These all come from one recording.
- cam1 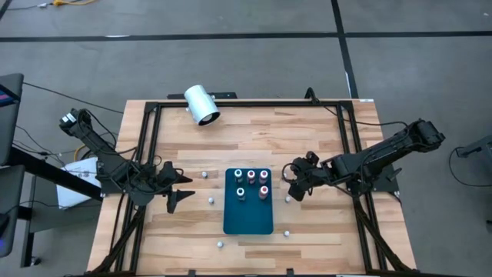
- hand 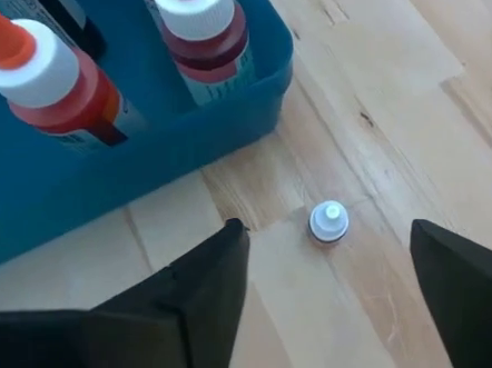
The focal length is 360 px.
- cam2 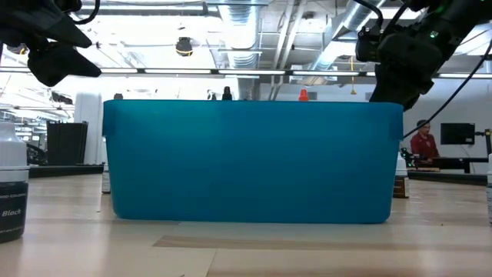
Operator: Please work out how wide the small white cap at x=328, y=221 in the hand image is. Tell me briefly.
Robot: 0.018 m wide.
